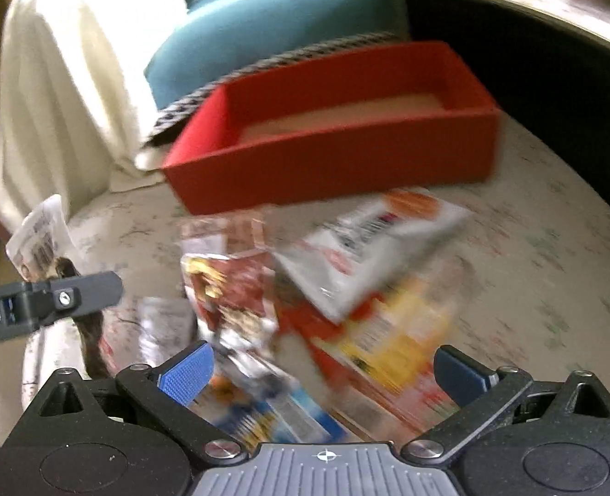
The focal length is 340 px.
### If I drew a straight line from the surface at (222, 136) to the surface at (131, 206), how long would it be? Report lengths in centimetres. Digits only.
14.5

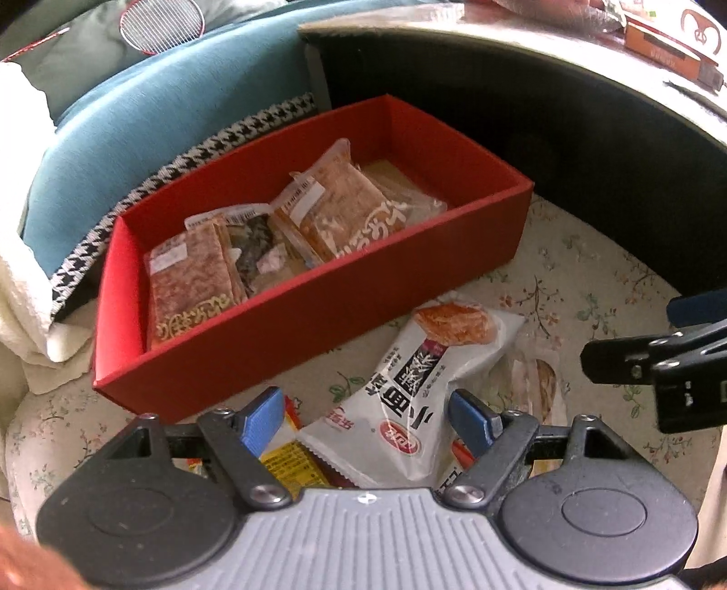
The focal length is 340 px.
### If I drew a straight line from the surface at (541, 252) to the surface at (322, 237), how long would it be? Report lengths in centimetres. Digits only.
16.9

